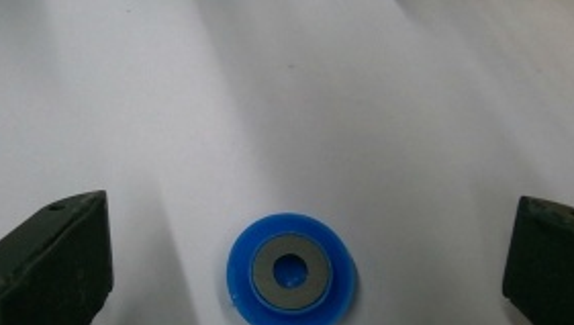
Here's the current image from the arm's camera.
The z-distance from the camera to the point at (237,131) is 5.0 inches.
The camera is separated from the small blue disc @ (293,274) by 4.0 inches.
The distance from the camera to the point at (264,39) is 5.6 inches.
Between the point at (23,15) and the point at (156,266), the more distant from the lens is the point at (23,15).
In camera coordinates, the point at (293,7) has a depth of 5.9 inches.
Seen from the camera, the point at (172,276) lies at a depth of 4.2 inches.
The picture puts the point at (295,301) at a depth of 3.9 inches.
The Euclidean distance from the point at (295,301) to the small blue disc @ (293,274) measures 0.3 inches.
